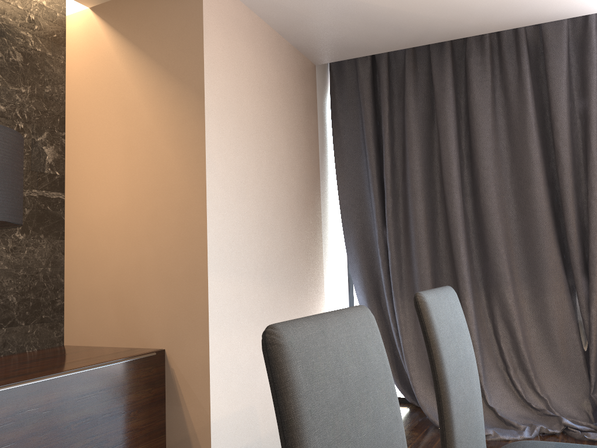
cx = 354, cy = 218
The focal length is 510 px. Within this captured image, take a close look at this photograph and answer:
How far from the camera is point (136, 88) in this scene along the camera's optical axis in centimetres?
261

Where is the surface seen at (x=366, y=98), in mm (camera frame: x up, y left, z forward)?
(896, -87, 3813)

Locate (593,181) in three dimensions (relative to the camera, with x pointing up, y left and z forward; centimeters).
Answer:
(24, -152, 327)

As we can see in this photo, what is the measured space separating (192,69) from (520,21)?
201 centimetres

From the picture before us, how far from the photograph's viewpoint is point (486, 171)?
3.48 meters

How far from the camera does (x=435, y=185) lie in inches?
144

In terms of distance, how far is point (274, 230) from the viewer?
2.97 meters

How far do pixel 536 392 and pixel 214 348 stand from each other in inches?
82.1

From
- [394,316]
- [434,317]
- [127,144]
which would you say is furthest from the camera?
[394,316]

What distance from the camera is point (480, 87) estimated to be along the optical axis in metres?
3.54

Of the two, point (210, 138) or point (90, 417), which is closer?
point (90, 417)

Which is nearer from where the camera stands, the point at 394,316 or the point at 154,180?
the point at 154,180

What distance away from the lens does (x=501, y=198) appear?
138 inches

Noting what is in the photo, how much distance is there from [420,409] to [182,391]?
74.0 inches

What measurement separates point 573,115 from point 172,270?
2690 mm

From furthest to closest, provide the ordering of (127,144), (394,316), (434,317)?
(394,316), (127,144), (434,317)

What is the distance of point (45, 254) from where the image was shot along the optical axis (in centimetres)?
266

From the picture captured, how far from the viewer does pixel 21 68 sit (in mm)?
2619

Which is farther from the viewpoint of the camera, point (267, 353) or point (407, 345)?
point (407, 345)

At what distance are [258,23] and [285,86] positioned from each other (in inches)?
16.4

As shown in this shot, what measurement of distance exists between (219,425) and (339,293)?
1.64 m

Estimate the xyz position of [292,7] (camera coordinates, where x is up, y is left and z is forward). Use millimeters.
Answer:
(1189, 348, 2892)

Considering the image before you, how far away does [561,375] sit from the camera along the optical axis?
3321 mm
